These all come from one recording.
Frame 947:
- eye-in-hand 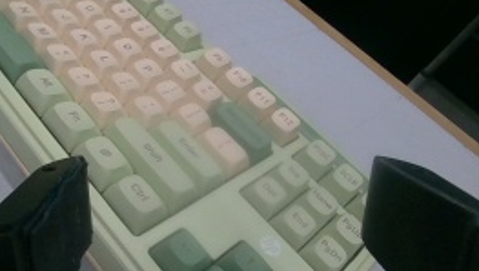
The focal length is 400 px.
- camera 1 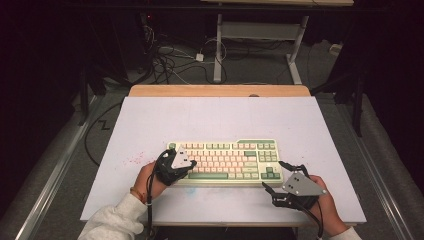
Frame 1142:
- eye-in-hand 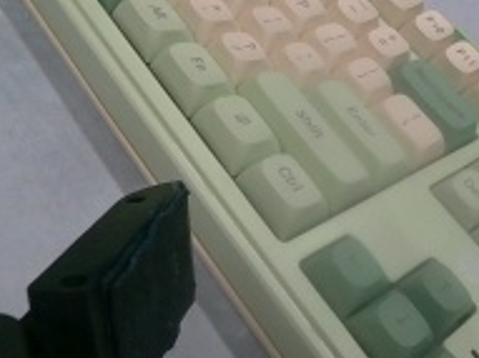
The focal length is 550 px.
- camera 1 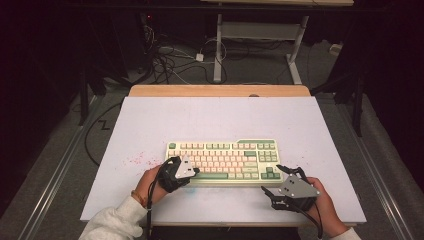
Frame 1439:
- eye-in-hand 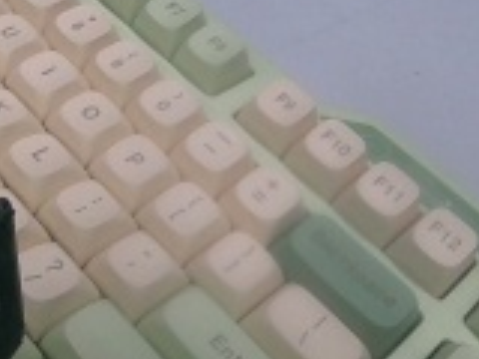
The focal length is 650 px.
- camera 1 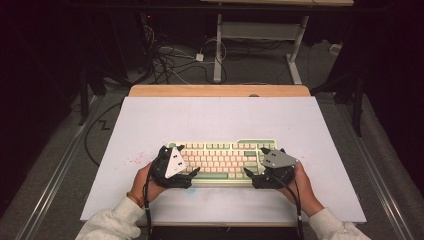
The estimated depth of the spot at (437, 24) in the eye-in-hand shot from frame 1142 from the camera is 211 mm.
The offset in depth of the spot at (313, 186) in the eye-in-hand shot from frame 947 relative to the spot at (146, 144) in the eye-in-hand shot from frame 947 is 37 mm.
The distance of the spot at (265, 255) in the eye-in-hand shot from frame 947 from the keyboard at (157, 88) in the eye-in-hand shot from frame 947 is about 101 mm.
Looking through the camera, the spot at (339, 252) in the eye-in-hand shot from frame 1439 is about 158 mm away.
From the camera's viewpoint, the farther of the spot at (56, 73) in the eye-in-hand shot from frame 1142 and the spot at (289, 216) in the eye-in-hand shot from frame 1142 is the spot at (56, 73) in the eye-in-hand shot from frame 1142.
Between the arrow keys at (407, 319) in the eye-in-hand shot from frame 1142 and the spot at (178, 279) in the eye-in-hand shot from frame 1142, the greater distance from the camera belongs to the arrow keys at (407, 319) in the eye-in-hand shot from frame 1142.
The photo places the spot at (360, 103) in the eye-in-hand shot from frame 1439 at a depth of 263 mm.
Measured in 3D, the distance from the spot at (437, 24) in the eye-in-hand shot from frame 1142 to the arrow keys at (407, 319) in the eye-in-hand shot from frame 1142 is 132 mm.
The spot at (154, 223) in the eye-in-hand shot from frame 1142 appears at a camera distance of 86 mm.
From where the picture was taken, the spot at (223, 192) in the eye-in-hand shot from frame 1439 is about 167 mm away.
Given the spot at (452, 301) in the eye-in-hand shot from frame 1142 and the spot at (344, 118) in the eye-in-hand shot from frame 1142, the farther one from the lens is the spot at (344, 118) in the eye-in-hand shot from frame 1142.
